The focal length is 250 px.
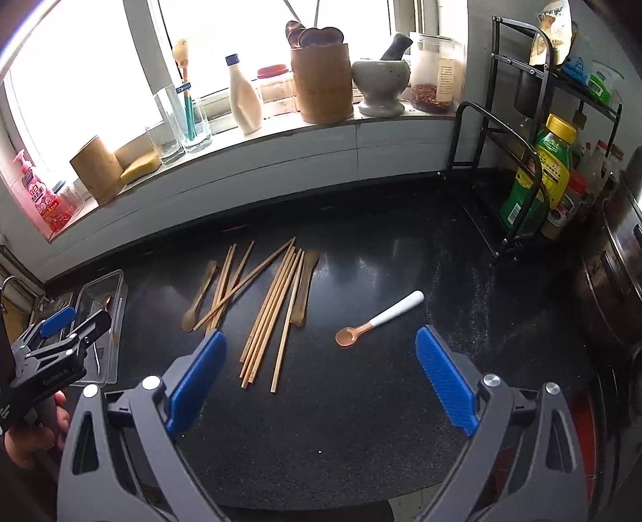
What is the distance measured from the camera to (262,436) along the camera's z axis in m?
0.262

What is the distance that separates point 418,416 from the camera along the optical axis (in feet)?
0.837

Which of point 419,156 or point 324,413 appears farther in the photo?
point 419,156

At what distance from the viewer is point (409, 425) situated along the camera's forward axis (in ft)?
0.823

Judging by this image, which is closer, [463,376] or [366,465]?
[463,376]

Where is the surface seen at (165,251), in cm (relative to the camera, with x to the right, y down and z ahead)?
(-36.6, -2.7, 48.9)

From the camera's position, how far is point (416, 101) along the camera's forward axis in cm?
36.8

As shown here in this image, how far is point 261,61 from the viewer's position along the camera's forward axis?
0.296 m

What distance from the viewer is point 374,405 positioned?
0.900 feet

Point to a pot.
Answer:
(618, 261)

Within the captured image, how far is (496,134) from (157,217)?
0.735 meters

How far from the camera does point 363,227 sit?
1.479 ft

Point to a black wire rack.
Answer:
[522,161]

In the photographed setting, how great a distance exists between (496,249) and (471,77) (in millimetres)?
321

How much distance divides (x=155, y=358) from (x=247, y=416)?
0.207m

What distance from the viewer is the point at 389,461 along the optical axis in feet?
0.740

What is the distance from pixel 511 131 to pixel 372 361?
1.253ft

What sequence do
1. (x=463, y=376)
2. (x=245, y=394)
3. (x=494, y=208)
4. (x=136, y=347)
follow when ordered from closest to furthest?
(x=463, y=376)
(x=245, y=394)
(x=136, y=347)
(x=494, y=208)

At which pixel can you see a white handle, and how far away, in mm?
(381, 319), 339 mm

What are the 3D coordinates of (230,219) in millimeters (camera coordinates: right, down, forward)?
(-190, -91, 479)
